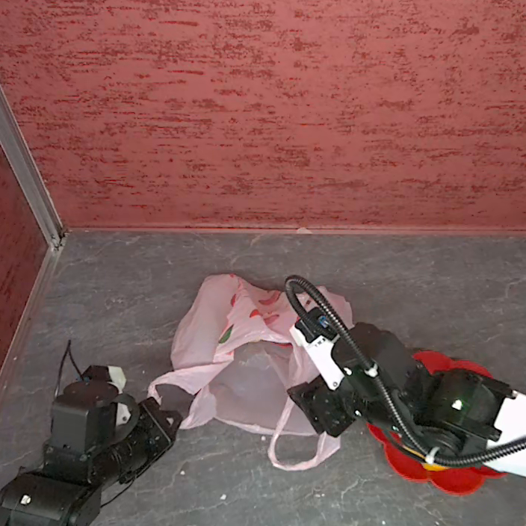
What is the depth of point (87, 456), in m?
0.553
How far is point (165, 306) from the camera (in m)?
1.113
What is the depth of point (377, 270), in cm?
118.2
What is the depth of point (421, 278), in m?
1.156
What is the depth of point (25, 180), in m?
1.133
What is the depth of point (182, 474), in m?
0.890
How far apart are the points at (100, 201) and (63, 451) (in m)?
0.771
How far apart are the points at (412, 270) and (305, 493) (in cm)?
53.9
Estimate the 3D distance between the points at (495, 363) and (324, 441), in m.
0.431
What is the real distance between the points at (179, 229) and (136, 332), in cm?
29.8
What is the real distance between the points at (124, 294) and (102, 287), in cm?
5.3
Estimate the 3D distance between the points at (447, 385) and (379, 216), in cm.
75.5
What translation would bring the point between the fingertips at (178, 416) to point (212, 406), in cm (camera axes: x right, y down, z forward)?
4.1, -0.3, 4.6
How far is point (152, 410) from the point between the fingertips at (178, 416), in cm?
10.6
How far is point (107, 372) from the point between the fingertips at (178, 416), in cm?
12.2
